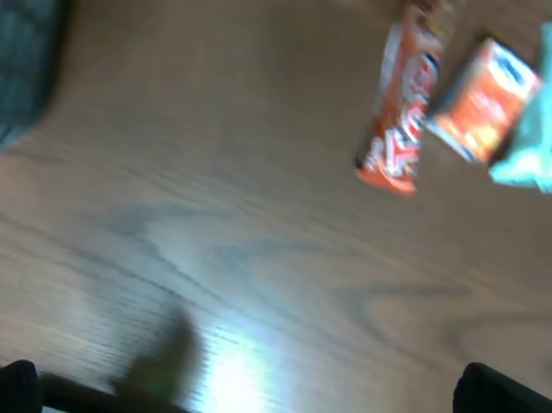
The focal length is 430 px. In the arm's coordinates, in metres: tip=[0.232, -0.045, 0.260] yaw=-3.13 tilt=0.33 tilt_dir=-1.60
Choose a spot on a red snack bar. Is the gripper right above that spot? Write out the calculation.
Red snack bar: pixel (387, 170)
Going straight down, the gripper lands at: (241, 234)
Offset right in the image ≈ 0.115 m
Offset up in the image ≈ 0.055 m
Image right, in the arm's axes = (cos(yaw), sin(yaw)) = (cos(-3.13), sin(-3.13)) = (-1.000, -0.012)
Image up, in the arm's axes = (-sin(yaw), cos(yaw)) = (0.012, -1.000)
Move = offset right * image right + offset up * image up = 0.115 * (-1.000, -0.012) + 0.055 * (0.012, -1.000) = (-0.114, -0.056) m
Target = tip + move = (0.232, -0.045) + (-0.114, -0.056) = (0.118, -0.101) m
Distance to move = sqrt((-0.114)^2 + (-0.056)^2) = 0.127 m
Lined up (within 0.02 m)? 0.127 >= 0.02, so no
